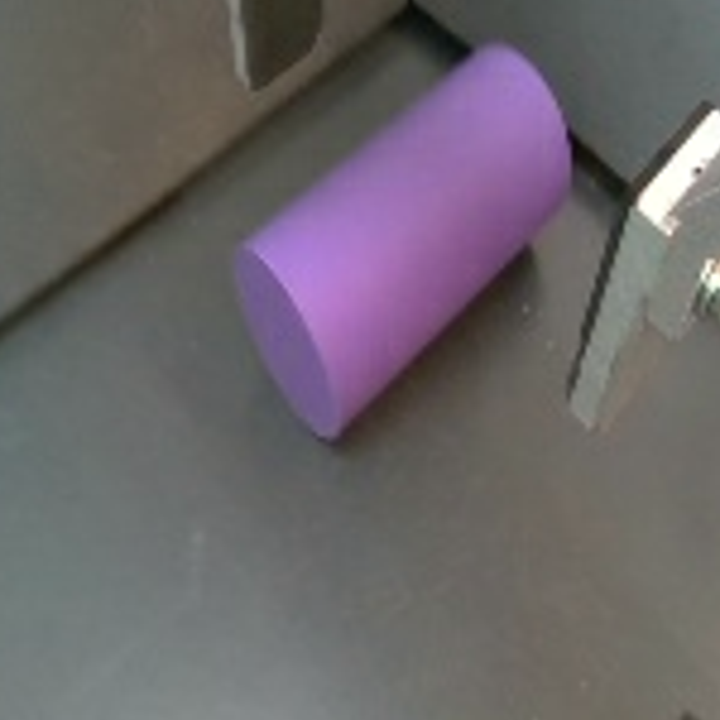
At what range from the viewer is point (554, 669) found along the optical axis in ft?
0.659

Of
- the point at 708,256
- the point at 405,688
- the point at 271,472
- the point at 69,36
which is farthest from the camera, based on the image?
the point at 69,36

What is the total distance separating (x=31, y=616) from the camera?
0.209 m

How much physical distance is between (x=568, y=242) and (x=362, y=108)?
0.300 feet

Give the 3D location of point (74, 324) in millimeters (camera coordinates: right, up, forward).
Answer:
(-96, 9, 253)

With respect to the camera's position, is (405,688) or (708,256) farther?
(405,688)

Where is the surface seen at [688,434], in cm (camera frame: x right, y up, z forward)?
(10.2, -1.7, 23.1)

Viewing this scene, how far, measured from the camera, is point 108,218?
0.259 m

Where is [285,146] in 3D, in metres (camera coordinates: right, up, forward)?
(-0.028, 0.062, 0.289)

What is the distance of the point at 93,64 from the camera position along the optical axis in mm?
253

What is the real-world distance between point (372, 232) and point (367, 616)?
0.079 m

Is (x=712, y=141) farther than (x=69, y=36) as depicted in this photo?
No

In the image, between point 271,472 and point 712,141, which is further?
point 271,472

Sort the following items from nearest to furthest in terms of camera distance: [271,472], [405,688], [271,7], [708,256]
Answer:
[708,256] < [271,7] < [405,688] < [271,472]

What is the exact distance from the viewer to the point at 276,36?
0.154 metres

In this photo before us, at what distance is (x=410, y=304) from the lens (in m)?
0.212

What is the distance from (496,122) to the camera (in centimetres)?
22.6

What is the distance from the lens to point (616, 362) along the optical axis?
4.72 inches

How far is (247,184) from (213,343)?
55 millimetres

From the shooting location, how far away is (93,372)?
0.803 feet

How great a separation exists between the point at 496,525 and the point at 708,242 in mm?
129

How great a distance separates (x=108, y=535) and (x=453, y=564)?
0.100 metres

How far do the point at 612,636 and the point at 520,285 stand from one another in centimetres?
9.4
